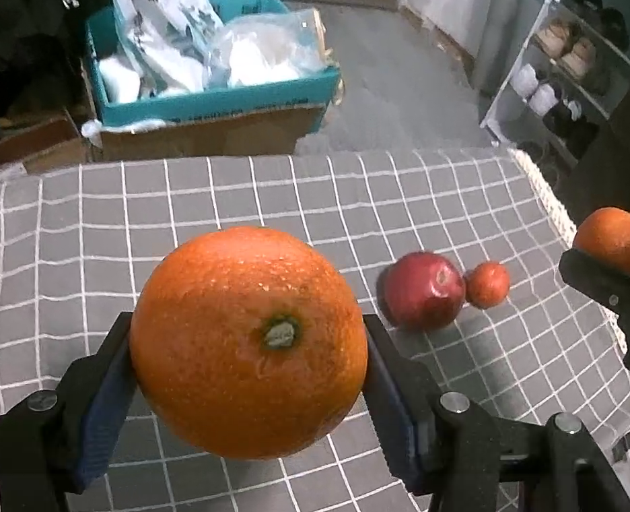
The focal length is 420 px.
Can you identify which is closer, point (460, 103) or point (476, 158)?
point (476, 158)

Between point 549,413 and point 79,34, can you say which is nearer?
point 549,413

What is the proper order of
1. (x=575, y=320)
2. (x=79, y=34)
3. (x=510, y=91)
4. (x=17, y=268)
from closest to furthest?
(x=17, y=268)
(x=575, y=320)
(x=79, y=34)
(x=510, y=91)

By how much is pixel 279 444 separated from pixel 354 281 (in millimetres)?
297

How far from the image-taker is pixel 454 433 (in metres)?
0.072

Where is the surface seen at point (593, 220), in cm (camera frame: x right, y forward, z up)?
(13.9, 16.9, 1.3)

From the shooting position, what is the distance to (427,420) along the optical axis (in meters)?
0.075

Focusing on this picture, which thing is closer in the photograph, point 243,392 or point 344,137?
point 243,392

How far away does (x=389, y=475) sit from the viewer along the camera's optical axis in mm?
282

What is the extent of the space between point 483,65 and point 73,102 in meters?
1.408

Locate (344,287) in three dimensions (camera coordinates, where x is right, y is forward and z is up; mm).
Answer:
(7, 102, -8)

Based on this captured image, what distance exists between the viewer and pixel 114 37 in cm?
53.1

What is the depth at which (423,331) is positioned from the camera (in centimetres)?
34.8

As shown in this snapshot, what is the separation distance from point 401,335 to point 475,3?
5.437ft

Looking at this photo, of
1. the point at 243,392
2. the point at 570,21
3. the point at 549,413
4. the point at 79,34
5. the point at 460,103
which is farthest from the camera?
the point at 460,103

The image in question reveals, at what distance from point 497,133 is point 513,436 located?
4.569ft

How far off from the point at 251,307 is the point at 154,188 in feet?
0.993

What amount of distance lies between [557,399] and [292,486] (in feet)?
0.928

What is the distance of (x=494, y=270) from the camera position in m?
0.379

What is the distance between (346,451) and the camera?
0.953 ft

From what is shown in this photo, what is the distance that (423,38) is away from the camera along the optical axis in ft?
5.273

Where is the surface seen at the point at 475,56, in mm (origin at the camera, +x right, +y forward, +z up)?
(728, 1544, 823)

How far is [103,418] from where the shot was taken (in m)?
0.073
